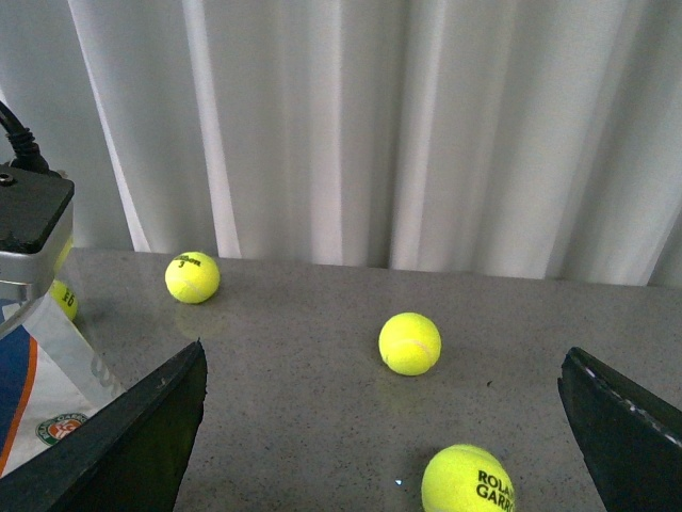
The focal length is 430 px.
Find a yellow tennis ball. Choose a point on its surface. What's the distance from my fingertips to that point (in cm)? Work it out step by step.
Where the fingertips would meet: pixel (374, 356), depth ≈ 10.0 cm
Yellow tennis ball: pixel (465, 479), depth ≈ 29.7 cm
Ahead = object depth - fingertip depth = 29.7 - 10.0 = 19.7 cm
Right of the fingertips ≈ 7.9 cm
Down from the fingertips ≈ 13.1 cm
Straight-line distance = sqrt(ahead^2 + right^2 + down^2) = sqrt(19.7^2 + 7.9^2 + 13.1^2) = 24.9 cm
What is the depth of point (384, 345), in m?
0.460
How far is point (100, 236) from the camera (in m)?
0.715
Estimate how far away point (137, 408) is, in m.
0.075
